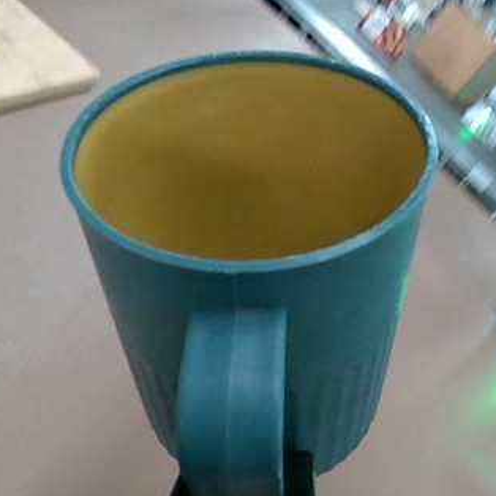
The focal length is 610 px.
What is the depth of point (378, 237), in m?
0.102
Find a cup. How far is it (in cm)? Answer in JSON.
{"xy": [247, 188], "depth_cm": 16.6}
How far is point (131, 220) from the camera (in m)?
0.145
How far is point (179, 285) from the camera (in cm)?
10.2
